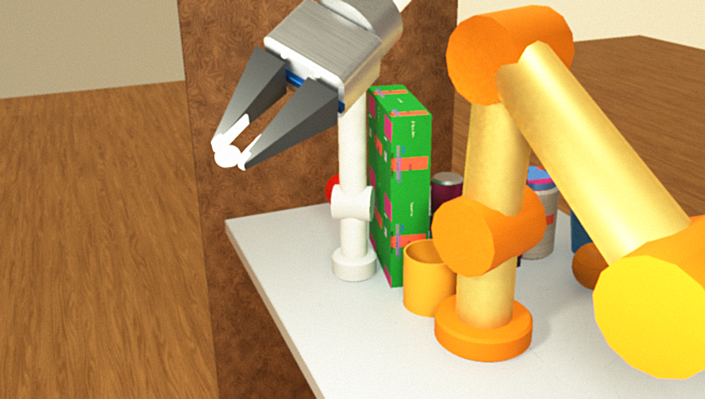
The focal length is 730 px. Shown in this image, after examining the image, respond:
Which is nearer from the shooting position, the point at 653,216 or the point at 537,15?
the point at 653,216

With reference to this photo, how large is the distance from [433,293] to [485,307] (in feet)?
0.357

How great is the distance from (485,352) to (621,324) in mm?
375

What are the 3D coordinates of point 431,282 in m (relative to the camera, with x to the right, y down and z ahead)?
(0.111, 0.117, 1.032)

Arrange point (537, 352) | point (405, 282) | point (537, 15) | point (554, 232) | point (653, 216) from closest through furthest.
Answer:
point (653, 216) < point (537, 15) < point (537, 352) < point (405, 282) < point (554, 232)

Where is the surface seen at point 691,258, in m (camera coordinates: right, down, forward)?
(0.252, 0.044, 0.543)

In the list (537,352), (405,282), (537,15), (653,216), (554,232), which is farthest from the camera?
(554,232)

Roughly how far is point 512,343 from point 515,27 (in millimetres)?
404

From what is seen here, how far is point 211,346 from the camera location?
7.296ft

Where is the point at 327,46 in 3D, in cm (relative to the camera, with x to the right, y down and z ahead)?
(-2.0, -12.5, 59.9)

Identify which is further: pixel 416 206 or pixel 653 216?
pixel 416 206

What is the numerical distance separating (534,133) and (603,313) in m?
0.212

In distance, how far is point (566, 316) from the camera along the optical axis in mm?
1051

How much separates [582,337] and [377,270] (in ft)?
1.117

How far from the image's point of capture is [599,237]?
0.634m

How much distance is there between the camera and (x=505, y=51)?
0.785 metres

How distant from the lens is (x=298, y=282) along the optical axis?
1156mm

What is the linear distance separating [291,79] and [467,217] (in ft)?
1.190

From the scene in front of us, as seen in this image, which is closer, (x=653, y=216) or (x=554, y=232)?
(x=653, y=216)

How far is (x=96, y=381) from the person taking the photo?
6.797 ft

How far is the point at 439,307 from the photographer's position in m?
1.013

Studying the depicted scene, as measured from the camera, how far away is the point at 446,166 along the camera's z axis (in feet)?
5.934

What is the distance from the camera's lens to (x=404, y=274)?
3.491ft
